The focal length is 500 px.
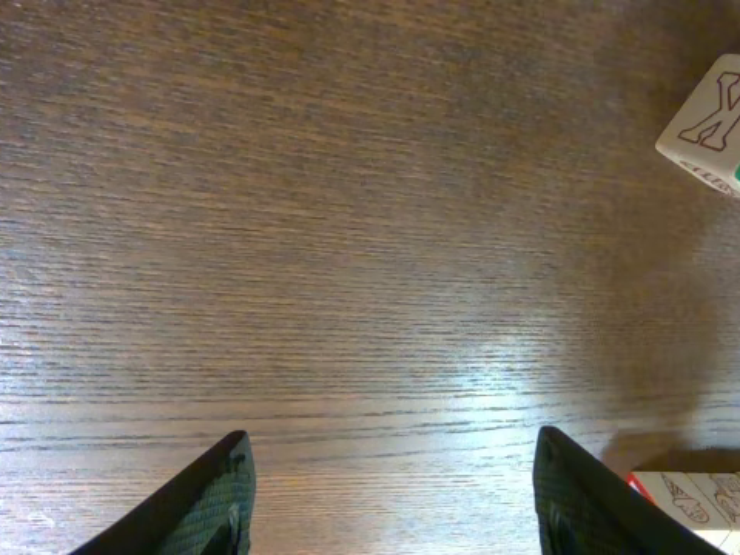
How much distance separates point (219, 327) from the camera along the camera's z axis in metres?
0.152

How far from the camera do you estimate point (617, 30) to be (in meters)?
0.126

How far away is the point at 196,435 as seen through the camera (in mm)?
170

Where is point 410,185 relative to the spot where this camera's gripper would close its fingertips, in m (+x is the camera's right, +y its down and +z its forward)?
(0.007, -0.059, 0.044)

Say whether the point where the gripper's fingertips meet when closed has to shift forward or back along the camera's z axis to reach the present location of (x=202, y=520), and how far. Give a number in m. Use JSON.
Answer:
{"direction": "back", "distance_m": 0.023}

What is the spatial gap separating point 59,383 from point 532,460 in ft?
0.566

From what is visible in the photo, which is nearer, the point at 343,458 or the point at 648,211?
the point at 648,211

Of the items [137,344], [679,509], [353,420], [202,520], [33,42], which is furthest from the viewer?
[679,509]

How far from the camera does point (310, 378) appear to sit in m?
0.165

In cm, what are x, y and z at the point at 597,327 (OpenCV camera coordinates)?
(8.1, 1.8, 17.4)

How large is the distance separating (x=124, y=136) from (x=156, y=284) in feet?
0.134

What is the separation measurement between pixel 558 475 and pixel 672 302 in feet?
0.407

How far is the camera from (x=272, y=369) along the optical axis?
6.36 inches

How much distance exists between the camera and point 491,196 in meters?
0.144

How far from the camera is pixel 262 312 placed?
0.496 feet

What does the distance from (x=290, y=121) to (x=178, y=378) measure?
0.285ft

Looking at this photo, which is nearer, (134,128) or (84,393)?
(134,128)

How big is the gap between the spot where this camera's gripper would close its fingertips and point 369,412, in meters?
0.083

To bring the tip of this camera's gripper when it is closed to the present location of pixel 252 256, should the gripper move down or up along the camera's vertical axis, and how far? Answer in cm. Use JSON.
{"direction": "up", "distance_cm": 4.0}

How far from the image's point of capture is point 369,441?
183mm

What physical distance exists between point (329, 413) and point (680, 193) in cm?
13.6

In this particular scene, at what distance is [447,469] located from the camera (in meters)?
0.197

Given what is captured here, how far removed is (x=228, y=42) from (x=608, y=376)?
16.9 centimetres

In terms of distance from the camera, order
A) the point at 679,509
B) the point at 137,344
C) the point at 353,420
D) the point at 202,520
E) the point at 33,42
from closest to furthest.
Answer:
the point at 202,520, the point at 33,42, the point at 137,344, the point at 353,420, the point at 679,509

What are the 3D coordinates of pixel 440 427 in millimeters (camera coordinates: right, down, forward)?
(26, 56, 185)

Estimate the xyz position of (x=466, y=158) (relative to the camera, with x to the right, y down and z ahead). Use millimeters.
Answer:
(27, -33, 137)
